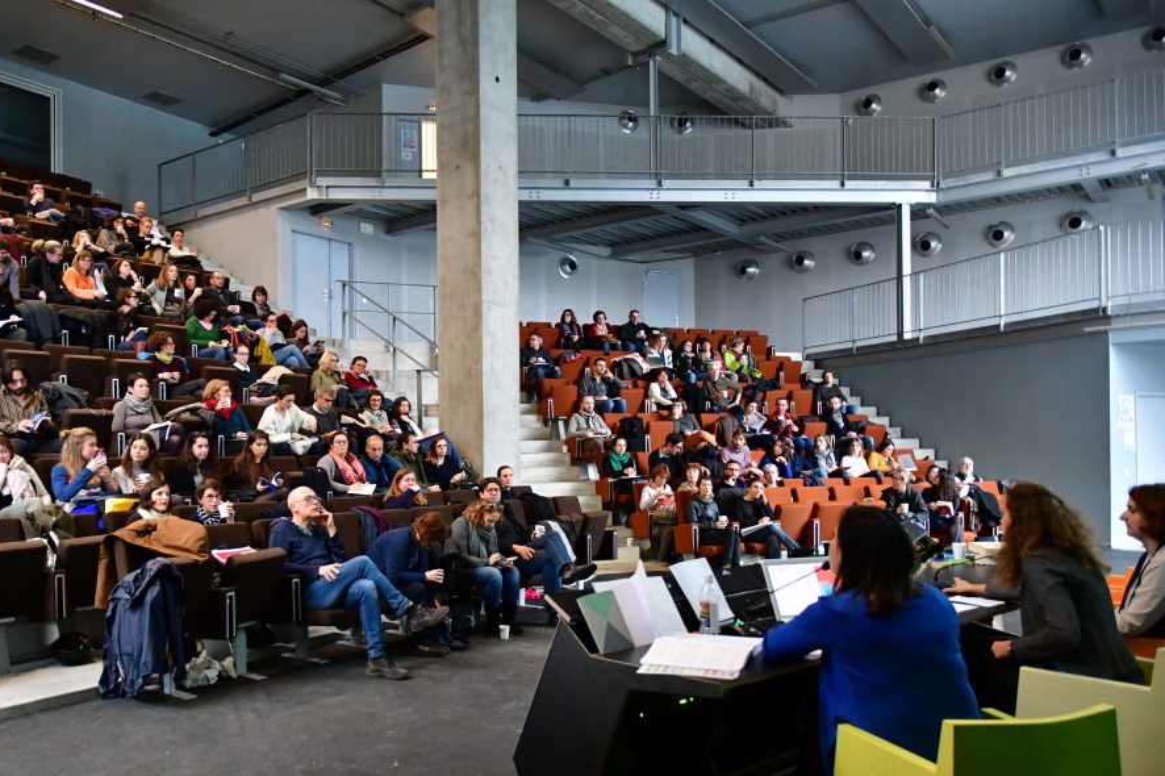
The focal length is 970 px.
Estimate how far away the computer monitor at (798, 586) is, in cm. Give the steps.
Edge pixels: (767, 589), (832, 589)
Actual size: about 21.3 cm
Apparent size = 832 - 767 = 65 px
Depth = focal length * actual size / apparent size = 970 * 21.3 / 65 = 317.9 cm
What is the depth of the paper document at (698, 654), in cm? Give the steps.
Edge pixels: (636, 671), (762, 640)
Actual size: about 30.6 cm
Apparent size = sqrt((762 - 636)^2 + (671 - 640)^2) = 130 px
Depth = focal length * actual size / apparent size = 970 * 30.6 / 130 = 228.3 cm
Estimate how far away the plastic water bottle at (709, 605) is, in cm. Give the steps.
Edge pixels: (709, 575), (711, 634)
Actual size: about 18.0 cm
Apparent size = sqrt((711 - 709)^2 + (634 - 575)^2) = 59 px
Depth = focal length * actual size / apparent size = 970 * 18.0 / 59 = 295.9 cm
